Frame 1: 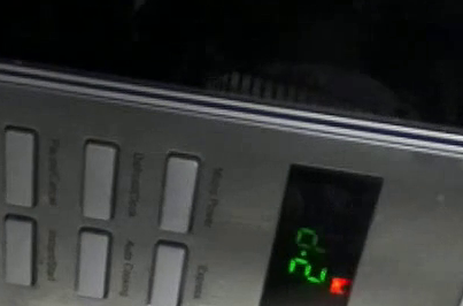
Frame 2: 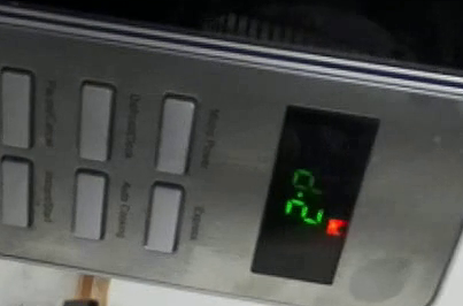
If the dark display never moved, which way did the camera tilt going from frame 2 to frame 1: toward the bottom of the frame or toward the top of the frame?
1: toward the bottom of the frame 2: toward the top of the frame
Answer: 2
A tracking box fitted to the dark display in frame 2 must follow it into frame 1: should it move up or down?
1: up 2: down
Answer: 2
